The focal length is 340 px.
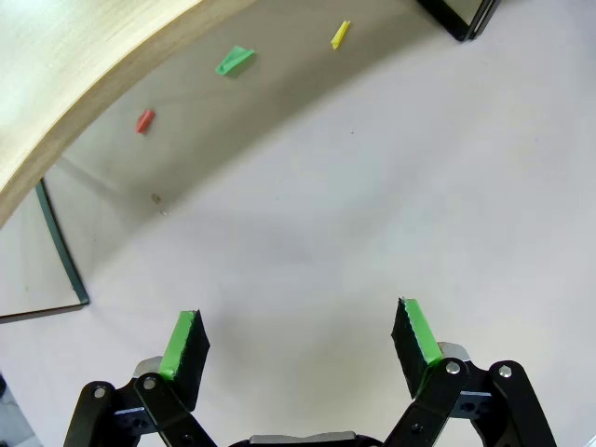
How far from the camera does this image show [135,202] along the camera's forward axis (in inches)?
9.94

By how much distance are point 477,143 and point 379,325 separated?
0.504ft

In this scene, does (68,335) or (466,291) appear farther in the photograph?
(68,335)

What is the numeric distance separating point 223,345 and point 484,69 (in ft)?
1.00

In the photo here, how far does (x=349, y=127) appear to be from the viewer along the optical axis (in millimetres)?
238

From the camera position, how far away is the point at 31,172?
0.317 feet

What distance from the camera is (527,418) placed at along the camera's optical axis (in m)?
0.07

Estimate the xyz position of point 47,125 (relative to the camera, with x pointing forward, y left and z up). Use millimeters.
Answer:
(85, 82, 34)

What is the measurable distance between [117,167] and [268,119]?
135 mm

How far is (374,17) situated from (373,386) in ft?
0.97

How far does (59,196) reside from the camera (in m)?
0.26

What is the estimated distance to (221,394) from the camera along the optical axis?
23.4 centimetres

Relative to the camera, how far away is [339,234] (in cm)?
23.3

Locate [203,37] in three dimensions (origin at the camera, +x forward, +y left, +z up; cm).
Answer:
(25.9, 8.5, 16.9)

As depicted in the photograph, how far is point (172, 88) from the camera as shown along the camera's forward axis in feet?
0.84

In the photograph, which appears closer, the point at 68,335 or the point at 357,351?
the point at 357,351

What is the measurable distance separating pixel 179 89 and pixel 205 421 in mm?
273

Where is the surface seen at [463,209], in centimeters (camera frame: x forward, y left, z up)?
(22.5, -11.9, 1.4)

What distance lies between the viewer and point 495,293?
0.22m

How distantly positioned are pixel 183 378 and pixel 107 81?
0.326 ft
